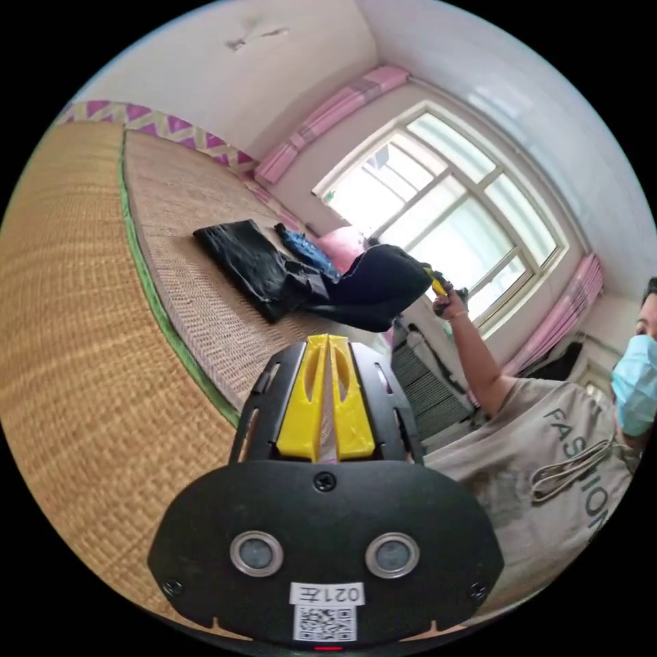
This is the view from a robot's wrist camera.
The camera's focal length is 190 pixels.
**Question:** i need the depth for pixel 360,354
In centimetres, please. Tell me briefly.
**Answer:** Looks like 10.3 cm.

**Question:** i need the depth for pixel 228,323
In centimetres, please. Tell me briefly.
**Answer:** Looks like 24.9 cm.

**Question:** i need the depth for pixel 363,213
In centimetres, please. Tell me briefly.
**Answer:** Looks like 151.8 cm.

